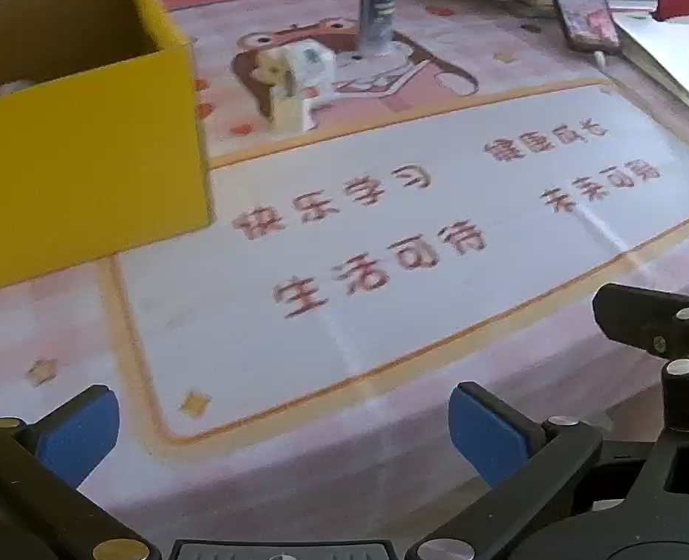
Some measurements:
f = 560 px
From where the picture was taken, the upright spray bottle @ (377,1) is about 0.463 metres away.
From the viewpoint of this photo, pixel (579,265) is 0.325 metres away.
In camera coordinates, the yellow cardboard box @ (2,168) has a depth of 0.236 metres.
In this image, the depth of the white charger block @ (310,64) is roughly 0.422 metres.
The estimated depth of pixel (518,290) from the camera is 0.308 metres.
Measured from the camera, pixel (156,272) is 0.302 metres away.
